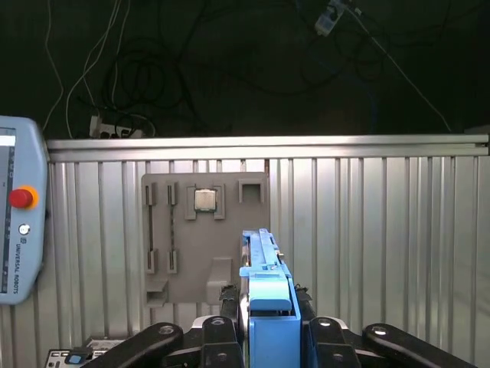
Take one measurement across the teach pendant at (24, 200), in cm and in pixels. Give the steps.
True size: about 28.3 cm
Edges: (24, 118), (24, 299)
Size in the image = 299 - 118 = 181 px
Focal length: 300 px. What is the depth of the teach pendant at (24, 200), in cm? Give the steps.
Depth = focal length * true size / size in the image = 300 * 28.3 / 181 = 46.9 cm
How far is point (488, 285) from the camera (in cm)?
51.6
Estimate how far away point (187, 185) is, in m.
0.488
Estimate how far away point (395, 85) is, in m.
1.301
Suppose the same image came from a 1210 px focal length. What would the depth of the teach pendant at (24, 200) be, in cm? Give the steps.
Depth = focal length * true size / size in the image = 1210 * 28.3 / 181 = 189.2 cm
